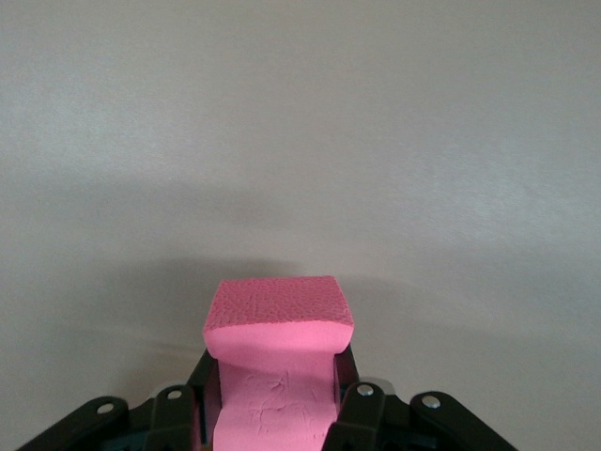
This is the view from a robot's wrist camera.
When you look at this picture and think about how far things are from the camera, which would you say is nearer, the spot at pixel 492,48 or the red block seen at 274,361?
red block seen at 274,361
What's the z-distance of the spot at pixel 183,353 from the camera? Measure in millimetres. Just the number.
267
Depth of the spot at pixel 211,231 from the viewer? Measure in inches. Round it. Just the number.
10
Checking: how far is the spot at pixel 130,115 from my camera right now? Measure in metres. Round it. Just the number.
0.25
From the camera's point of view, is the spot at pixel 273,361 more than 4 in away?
Yes.
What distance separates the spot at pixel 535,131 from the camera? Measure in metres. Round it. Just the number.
0.25
